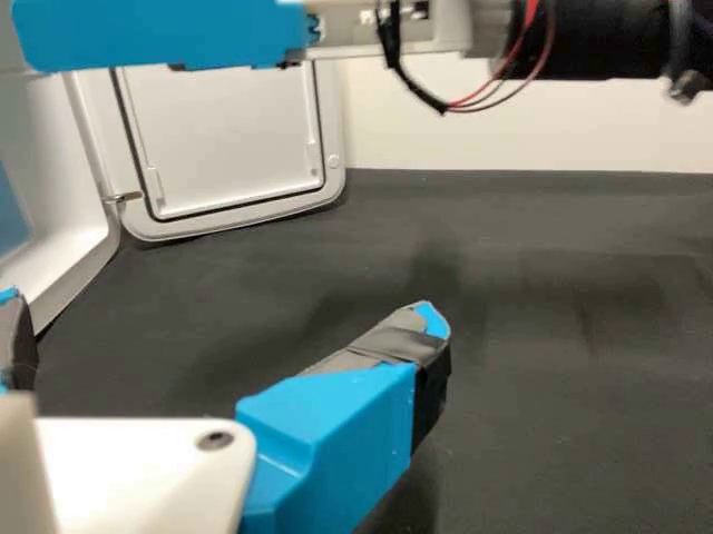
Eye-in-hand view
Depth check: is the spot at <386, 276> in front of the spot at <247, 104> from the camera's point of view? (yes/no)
Yes.
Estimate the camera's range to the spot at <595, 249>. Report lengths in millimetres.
486 mm.
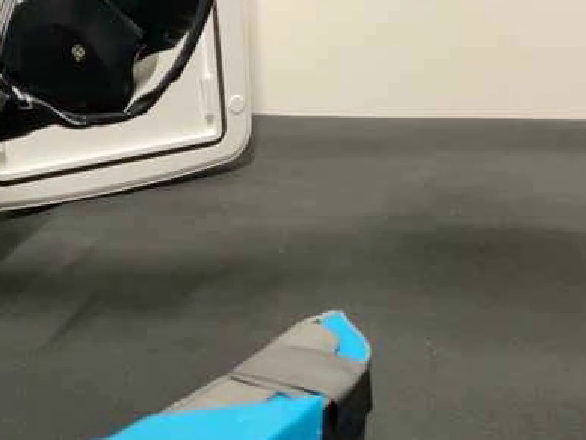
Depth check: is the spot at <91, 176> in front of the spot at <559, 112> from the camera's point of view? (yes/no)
Yes.
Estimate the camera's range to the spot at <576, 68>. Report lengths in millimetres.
702 mm.
